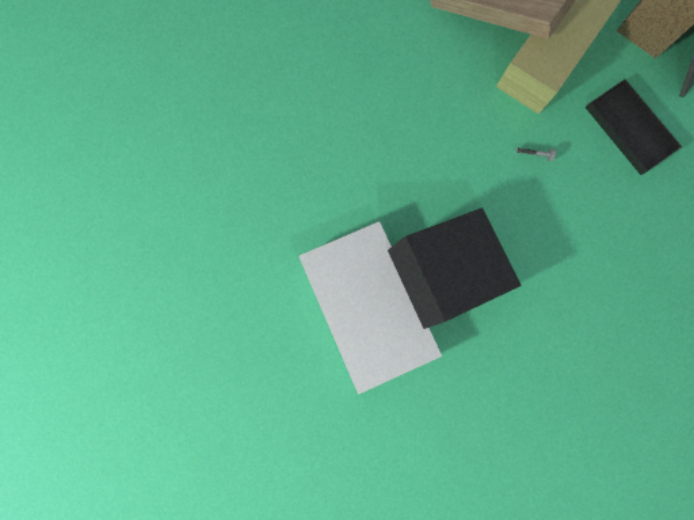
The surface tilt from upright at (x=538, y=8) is 67°.
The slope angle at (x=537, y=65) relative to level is 0°.
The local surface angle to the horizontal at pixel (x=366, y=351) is 0°.
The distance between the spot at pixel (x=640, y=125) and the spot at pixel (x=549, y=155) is 10 centimeters.
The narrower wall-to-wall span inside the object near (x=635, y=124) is 4 centimeters.
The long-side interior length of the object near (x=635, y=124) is 8 centimeters.
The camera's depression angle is 81°.
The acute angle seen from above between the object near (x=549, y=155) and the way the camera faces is 86°.
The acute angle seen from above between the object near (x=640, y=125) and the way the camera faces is 39°.
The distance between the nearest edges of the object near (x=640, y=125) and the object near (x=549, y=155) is 6 centimeters.
